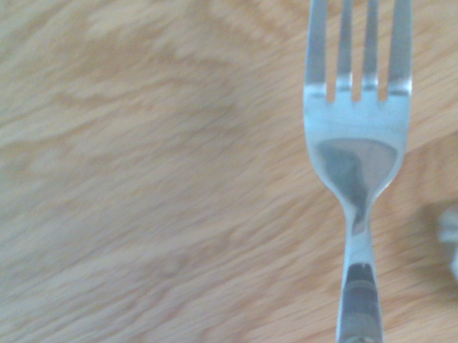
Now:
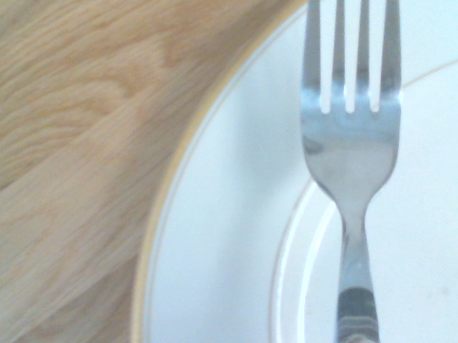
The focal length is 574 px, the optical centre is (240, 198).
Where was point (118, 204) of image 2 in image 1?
out of view
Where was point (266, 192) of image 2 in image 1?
out of view
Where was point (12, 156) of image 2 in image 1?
out of view
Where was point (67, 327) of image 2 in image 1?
out of view
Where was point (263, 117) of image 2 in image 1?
out of view
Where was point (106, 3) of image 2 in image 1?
out of view
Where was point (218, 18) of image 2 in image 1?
out of view
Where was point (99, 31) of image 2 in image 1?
out of view
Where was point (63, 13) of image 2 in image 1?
out of view
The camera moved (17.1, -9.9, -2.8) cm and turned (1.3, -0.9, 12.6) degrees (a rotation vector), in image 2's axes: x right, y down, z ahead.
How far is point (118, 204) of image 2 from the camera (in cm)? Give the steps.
Match in image 1: out of view, so can't triangulate
Estimated depth: about 20.9 cm
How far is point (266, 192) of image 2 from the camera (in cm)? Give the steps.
Match in image 1: out of view, so can't triangulate
Estimated depth: about 18.3 cm
